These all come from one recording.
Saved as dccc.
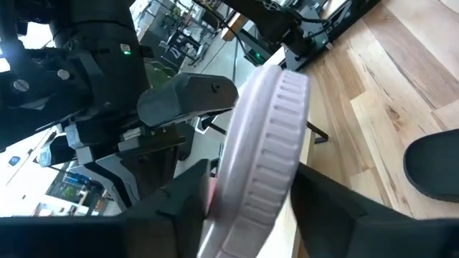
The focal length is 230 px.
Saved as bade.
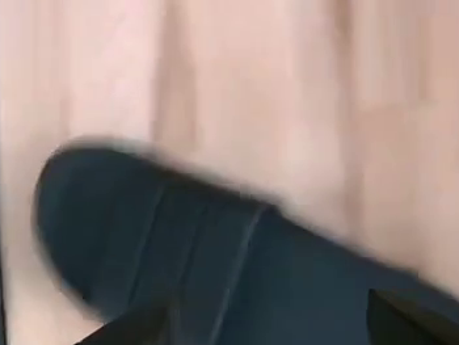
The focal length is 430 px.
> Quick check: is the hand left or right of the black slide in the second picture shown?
Right
